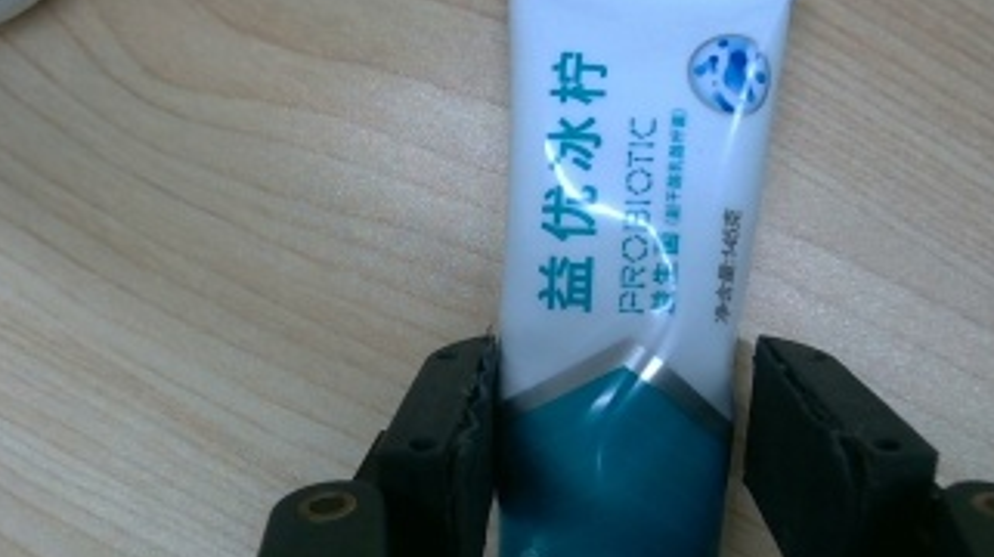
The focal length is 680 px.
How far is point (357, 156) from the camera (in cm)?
11.3
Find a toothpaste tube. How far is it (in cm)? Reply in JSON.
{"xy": [645, 51], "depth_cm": 9.7}
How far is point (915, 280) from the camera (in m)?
0.111
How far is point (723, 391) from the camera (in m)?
0.083
